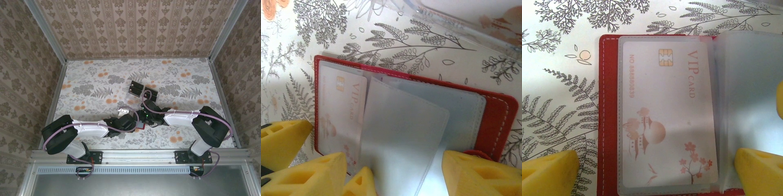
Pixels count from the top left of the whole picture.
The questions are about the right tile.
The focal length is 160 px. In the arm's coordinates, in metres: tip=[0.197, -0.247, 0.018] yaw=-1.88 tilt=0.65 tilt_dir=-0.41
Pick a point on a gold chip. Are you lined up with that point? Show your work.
Gold chip: pixel (665, 57)
Going straight down, the gripper lands at: (656, 156)
Offset right in the image ~ 0.007 m
Offset up in the image ~ 0.060 m
Image right, in the arm's axes = (cos(yaw), sin(yaw)) = (cos(-1.88), sin(-1.88)) = (-0.304, -0.953)
Image up, in the arm's axes = (-sin(yaw), cos(yaw)) = (0.953, -0.304)
Move = offset right * image right + offset up * image up = 0.007 * (-0.304, -0.953) + 0.060 * (0.953, -0.304) = (0.055, -0.025) m
Target = tip + move = (0.197, -0.247) + (0.055, -0.025) = (0.252, -0.272) m
Distance to move = sqrt(0.055**2 + (-0.025)**2) = 0.060 m
Lined up (within 0.02 m)? 0.060 >= 0.02, so no
